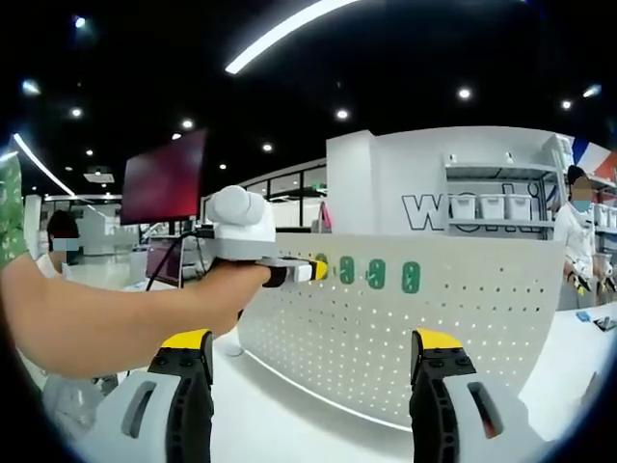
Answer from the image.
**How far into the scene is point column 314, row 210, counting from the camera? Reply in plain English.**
Point column 314, row 210 sits 401.6 centimetres from the camera.

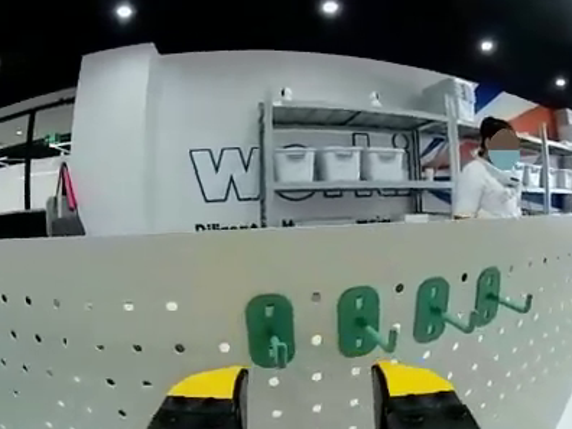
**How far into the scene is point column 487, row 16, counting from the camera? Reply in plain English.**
Point column 487, row 16 sits 198.4 centimetres from the camera.

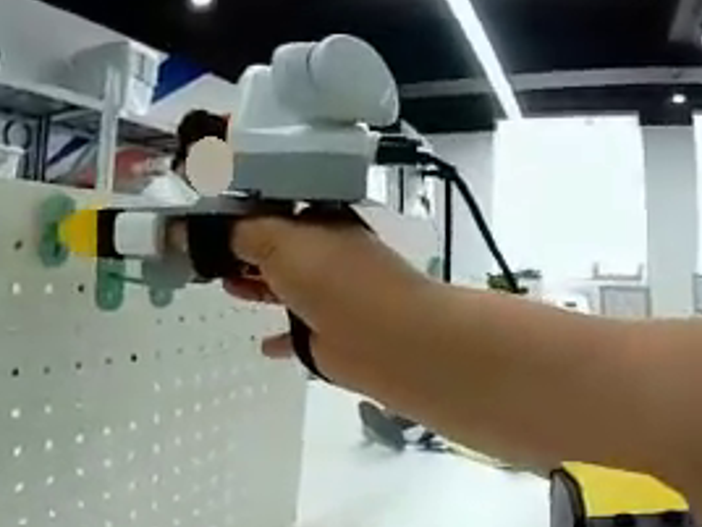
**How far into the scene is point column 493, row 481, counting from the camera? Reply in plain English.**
Point column 493, row 481 sits 80.8 centimetres from the camera.

